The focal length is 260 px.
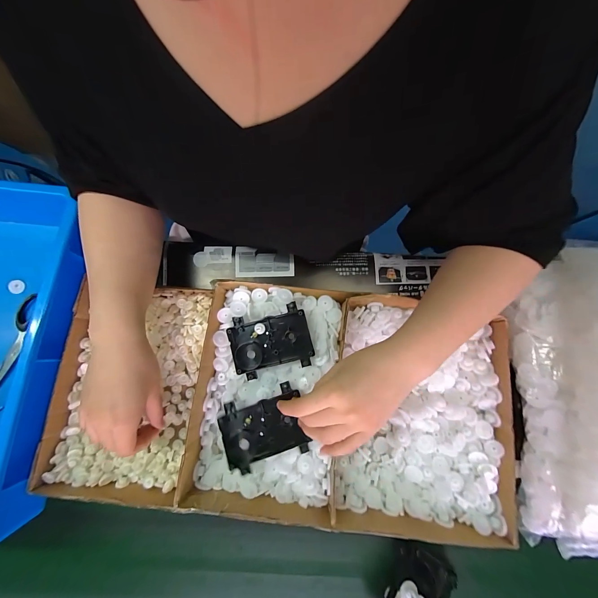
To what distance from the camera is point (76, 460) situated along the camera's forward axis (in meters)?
0.311

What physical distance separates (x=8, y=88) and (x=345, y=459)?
1.386 meters

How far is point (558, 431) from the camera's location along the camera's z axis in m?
0.295

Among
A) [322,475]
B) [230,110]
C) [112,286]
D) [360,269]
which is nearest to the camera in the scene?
[230,110]

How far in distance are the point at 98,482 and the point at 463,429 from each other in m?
0.442

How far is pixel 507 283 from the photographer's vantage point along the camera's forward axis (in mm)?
271

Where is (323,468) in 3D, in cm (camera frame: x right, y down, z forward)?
(3.0, 20.3, 31.6)

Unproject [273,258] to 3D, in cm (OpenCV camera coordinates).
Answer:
(-3.9, -6.1, 40.0)

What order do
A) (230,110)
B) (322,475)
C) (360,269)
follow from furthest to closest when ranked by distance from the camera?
(360,269) > (322,475) > (230,110)

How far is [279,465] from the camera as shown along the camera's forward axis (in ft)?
1.045

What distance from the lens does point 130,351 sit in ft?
0.916

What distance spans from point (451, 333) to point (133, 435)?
351 mm

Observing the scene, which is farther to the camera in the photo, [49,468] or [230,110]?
[49,468]

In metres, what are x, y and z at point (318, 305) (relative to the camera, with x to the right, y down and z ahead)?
(0.025, 0.008, 0.352)

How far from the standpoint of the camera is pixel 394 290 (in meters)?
0.395

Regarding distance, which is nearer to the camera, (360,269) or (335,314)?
(335,314)

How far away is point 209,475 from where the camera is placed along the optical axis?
32.3cm

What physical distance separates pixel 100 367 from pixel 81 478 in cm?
15.3

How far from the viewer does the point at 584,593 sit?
2.149 feet

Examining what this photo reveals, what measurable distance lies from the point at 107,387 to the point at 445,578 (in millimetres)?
444

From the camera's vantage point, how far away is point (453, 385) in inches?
13.43

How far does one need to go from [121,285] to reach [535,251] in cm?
43.2

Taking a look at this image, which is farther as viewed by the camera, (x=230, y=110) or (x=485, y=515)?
(x=485, y=515)
